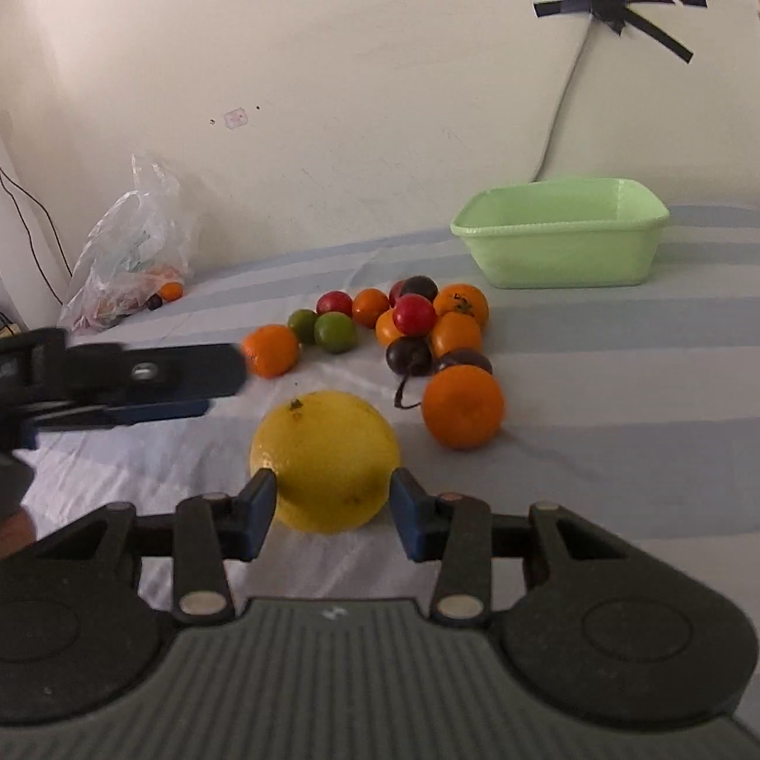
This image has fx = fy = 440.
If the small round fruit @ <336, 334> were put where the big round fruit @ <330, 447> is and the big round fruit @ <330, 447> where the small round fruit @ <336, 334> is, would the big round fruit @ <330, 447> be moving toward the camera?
no

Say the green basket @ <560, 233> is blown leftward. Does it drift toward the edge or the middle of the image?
the middle

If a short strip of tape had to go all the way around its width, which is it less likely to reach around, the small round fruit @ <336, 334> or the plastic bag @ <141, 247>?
the plastic bag

